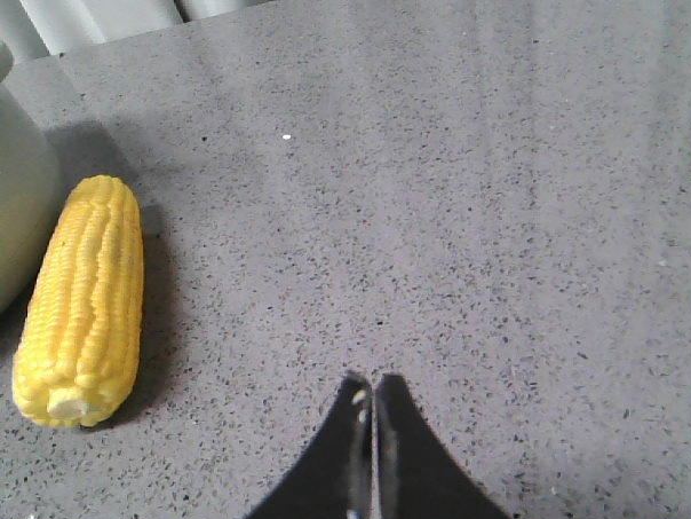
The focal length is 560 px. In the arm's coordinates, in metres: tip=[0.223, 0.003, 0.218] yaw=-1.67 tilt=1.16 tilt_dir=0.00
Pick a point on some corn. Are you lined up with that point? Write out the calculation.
Corn: at (74, 366)
Where the gripper would land if lowered straight down: below the image
Error right in the image ≈ -0.136 m
Error up in the image ≈ 0.077 m
Image right, in the arm's axes = (cos(yaw), sin(yaw)) = (cos(-1.67), sin(-1.67)) = (-0.099, -0.995)
Image up, in the arm's axes = (-sin(yaw), cos(yaw)) = (0.995, -0.099)
Move = error right × image right + error up × image up = -0.136 × (-0.099, -0.995) + 0.077 × (0.995, -0.099) = (0.090, 0.128) m
Target = tip + move = (0.223, 0.003) + (0.090, 0.128) = (0.313, 0.131) m
Distance to move = √(0.090² + 0.128²) = 0.156 m
Lined up (within 0.02 m)? 0.156 ≥ 0.02, so no
